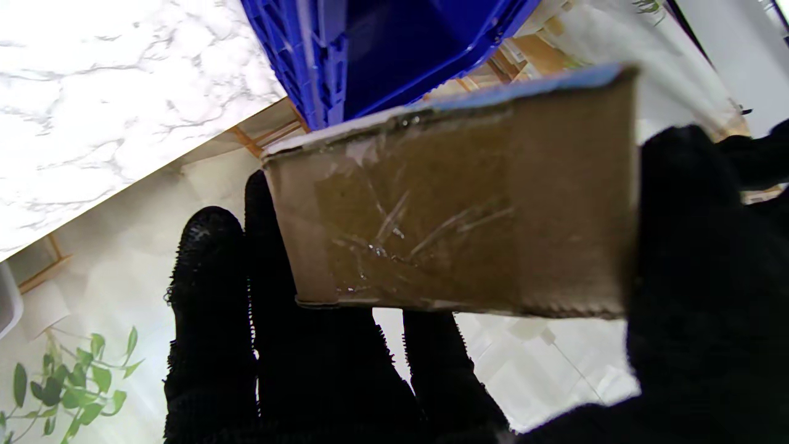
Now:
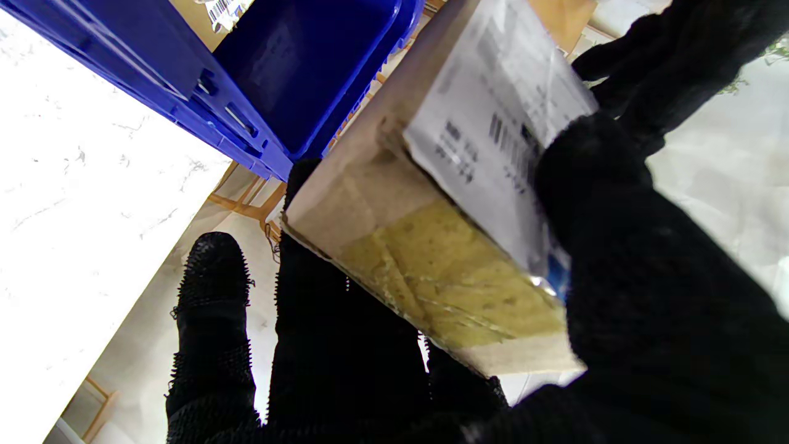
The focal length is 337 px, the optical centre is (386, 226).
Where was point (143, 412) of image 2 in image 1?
[89, 284]
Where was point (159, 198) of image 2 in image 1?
[203, 105]
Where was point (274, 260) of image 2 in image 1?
hidden
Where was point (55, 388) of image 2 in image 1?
[26, 227]
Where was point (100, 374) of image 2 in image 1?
[63, 235]
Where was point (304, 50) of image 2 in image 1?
[385, 43]
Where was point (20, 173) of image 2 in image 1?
[118, 30]
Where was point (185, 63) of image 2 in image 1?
[336, 23]
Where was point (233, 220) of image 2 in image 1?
[242, 154]
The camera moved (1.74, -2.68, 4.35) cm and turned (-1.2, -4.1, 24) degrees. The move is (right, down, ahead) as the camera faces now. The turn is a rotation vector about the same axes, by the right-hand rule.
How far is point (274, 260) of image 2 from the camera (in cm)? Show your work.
Match in image 1: hidden, so can't triangulate
Depth by eye ≈ 63.9 cm
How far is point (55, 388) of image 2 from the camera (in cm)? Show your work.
Match in image 1: (26, 227)
Lens distortion: small
With the camera's turn undone = (26, 227) rotated by (1.2, 4.1, -24) degrees = (102, 352)
Disparity in x = 102 − 55 = 47 px
Pixels from centre = 102 − 386 = -284 px
Depth = (focal length × move right − pixels from centre × move ahead) ÷ disparity = (337 × 1.74 − (-284) × 4.35) ÷ 47 = (586.38 − (-1235.4)) ÷ 47 = 1821.78 ÷ 47 = 38.8 cm
